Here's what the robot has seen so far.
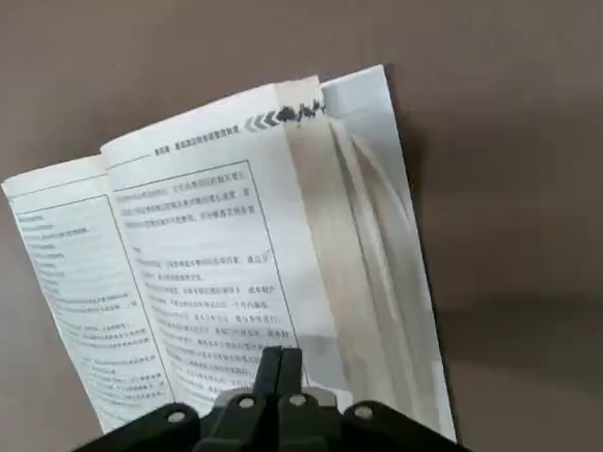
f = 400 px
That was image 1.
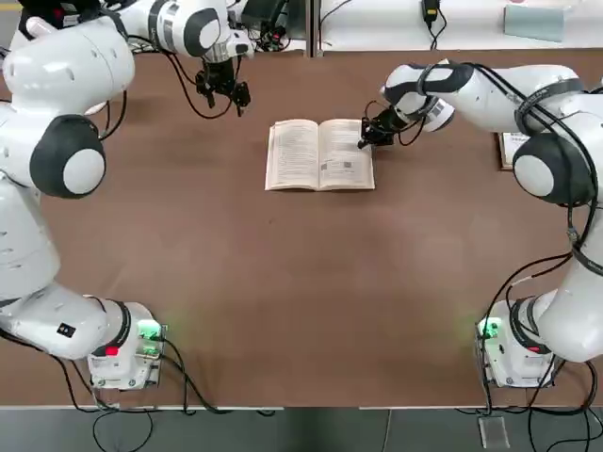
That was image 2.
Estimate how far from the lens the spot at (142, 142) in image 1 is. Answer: Around 0.183 m.
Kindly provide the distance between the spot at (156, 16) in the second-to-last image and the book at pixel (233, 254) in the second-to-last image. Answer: 0.132 m
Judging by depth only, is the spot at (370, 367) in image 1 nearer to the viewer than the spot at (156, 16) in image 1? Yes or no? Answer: yes
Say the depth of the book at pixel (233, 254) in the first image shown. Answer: Around 0.173 m.
